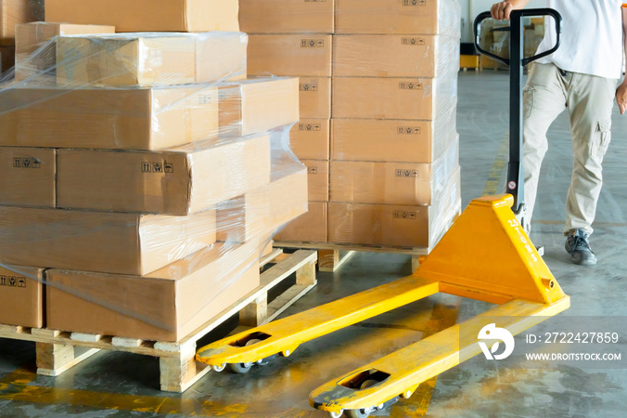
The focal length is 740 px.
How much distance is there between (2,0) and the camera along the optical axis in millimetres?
2904

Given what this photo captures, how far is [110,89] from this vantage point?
2.47 metres

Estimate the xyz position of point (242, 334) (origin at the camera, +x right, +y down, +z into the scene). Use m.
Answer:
(-0.26, 0.47, 2.75)

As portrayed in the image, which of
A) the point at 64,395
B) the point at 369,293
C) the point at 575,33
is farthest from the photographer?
the point at 575,33

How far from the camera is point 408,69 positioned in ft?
12.5

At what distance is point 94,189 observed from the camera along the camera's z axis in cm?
257

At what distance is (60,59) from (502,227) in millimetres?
1917

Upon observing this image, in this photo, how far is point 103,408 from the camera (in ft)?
8.25

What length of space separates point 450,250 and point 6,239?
1.90 m

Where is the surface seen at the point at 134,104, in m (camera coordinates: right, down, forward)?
(-0.59, -0.35, 2.45)

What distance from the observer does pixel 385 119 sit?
388 cm

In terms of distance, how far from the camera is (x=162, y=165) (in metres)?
2.49

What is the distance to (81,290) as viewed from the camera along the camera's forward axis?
8.70 feet

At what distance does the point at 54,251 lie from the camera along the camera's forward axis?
2.65m

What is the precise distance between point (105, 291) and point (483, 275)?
65.2 inches

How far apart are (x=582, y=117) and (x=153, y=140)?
266 cm

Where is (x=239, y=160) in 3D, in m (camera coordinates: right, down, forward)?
(-0.29, -0.19, 2.86)

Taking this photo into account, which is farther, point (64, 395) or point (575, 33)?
point (575, 33)

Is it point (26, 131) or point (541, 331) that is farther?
point (541, 331)

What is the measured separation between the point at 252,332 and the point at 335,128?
1.51 m

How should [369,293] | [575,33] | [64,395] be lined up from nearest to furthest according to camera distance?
[64,395] → [369,293] → [575,33]

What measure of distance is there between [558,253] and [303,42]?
78.7 inches

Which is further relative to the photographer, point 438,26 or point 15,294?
point 438,26
